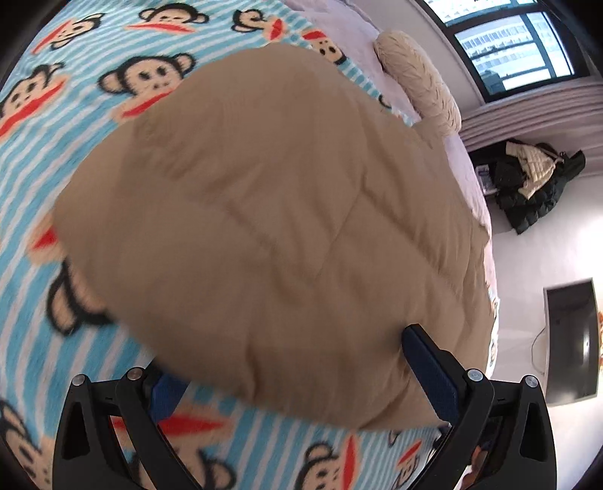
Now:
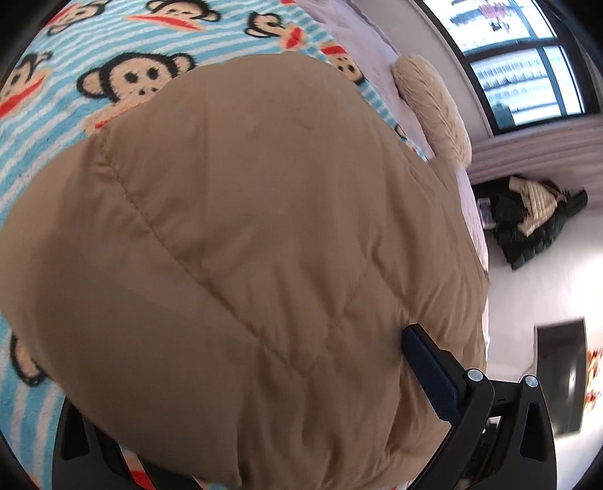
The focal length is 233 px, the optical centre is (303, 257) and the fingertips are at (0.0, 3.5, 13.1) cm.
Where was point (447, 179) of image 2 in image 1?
[433, 140]
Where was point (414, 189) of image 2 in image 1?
[395, 141]
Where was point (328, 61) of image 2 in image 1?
[309, 46]
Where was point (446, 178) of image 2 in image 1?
[432, 139]
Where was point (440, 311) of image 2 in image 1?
[436, 238]
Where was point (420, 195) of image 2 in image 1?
[401, 145]
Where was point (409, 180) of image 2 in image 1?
[388, 135]
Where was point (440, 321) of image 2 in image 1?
[437, 248]
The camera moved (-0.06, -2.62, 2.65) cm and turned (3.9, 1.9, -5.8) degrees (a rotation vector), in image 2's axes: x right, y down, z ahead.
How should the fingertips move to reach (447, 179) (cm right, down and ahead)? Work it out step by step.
Same point in image 1: (433, 140)
Lens distortion: too large to triangulate
Estimated depth ≈ 21.7 cm
Right of the camera ≈ 16.4 cm
Down from the camera ≈ -8.8 cm
From the fingertips = (right, down, depth) - fingertips = (16.4, -8.8, 21.7) - (0.0, 3.5, 13.1) = (16.4, -12.3, 8.6) cm
Between the fingers? no
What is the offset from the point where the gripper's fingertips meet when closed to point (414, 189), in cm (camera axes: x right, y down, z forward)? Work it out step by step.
Same point in image 1: (395, 141)
Lens distortion: too large to triangulate
Estimated depth ≈ 11.3 cm
Right of the camera ≈ 6.1 cm
Down from the camera ≈ -3.7 cm
From the fingertips = (right, down, depth) - fingertips = (6.1, -3.7, 11.3) - (0.0, 3.5, 13.1) = (6.1, -7.2, -1.8) cm
Between the fingers? no
